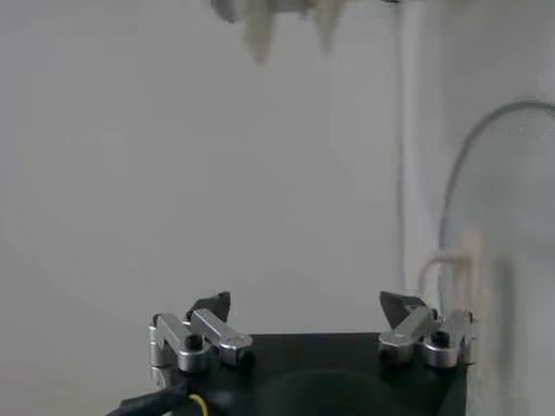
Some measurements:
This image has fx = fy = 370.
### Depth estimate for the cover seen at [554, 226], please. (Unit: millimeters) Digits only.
217

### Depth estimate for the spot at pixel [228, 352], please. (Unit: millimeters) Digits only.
154

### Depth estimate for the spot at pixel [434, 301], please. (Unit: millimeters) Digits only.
449

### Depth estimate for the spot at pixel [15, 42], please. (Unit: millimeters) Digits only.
672

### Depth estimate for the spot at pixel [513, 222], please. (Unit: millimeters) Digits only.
263

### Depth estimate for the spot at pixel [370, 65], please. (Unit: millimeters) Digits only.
605

